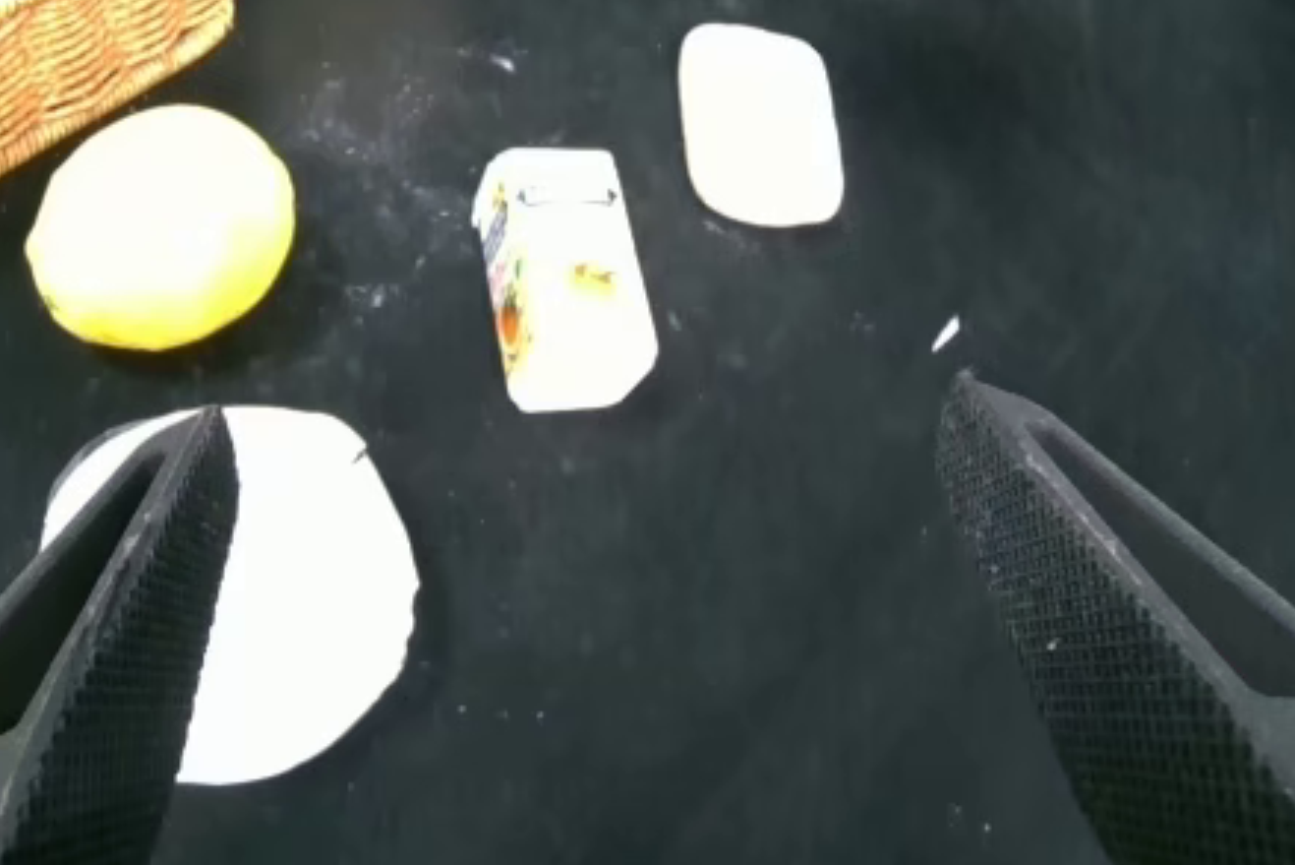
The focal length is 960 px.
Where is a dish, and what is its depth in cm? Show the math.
Location: (308, 594)
Edges: (286, 770), (331, 418)
Span in the image = √((331 - 286)² + (770 - 418)²) = 355 px
Real span ≈ 10.1 cm
Distance = focal length · real span / span in the image = 960 · 10.1 / 355 = 27.3 cm
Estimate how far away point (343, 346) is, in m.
0.321
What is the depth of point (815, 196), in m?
0.386
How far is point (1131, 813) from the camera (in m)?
0.086
